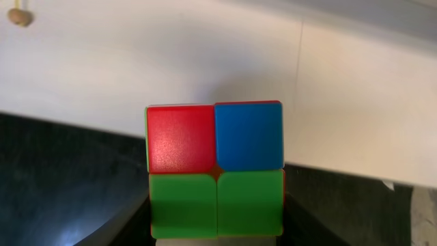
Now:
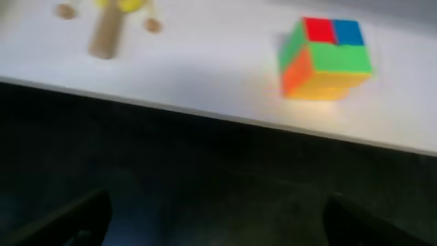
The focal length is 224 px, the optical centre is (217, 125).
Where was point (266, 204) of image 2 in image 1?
hidden
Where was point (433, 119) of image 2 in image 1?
[342, 139]
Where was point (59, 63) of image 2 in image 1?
out of view
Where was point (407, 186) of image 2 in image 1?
[328, 194]
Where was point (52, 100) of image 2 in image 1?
out of view
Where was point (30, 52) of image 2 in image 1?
out of view
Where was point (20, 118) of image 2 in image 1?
out of view
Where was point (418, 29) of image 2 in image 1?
[349, 39]
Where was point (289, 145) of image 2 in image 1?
hidden
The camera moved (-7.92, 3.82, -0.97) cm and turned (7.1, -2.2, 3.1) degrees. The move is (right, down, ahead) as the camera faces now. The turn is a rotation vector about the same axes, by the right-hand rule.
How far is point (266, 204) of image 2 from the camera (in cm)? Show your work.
Match in image 1: hidden, so can't triangulate
Depth by eye ≈ 25.6 cm
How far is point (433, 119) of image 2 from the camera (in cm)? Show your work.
Match in image 1: (342, 139)
Lens distortion: small
With the camera's turn undone = (342, 139) rotated by (-7.1, 2.2, -3.1) degrees = (357, 161)
Parallax in x = 357 - 433 = -76 px
Pixels from centre = 357 - 217 = 140 px
Depth = (focal length · move right - pixels from centre · move ahead) / parallax = (224 · (-7.92) - 140 · (-0.97)) / (-76) = (-1774.08 - (-135.8)) / (-76) = -1638.28 / (-76) = 21.6 cm
